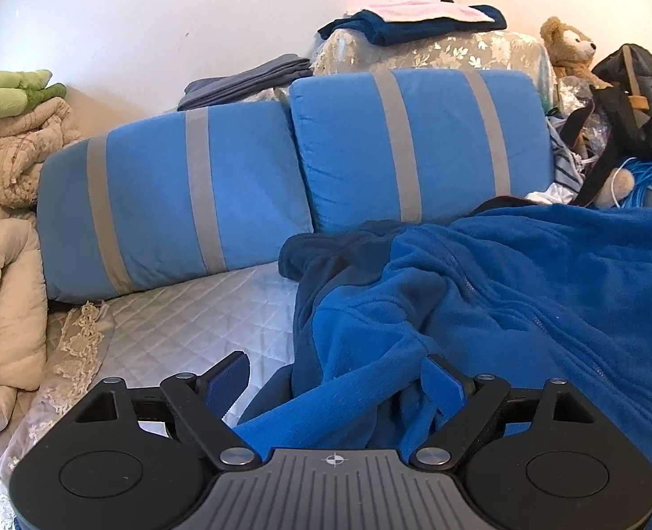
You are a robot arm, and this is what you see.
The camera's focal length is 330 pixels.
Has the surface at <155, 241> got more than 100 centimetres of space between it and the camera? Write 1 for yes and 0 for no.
0
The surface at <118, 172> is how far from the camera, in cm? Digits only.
51
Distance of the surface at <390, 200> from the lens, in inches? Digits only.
24
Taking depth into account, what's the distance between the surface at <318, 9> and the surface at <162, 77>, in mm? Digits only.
465
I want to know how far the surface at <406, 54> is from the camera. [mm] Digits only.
647
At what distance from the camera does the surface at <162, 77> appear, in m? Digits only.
0.74
